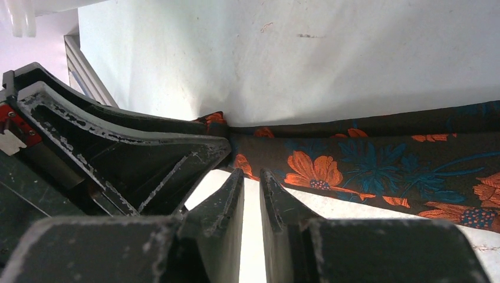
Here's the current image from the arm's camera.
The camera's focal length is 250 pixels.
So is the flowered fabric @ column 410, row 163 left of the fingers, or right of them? right
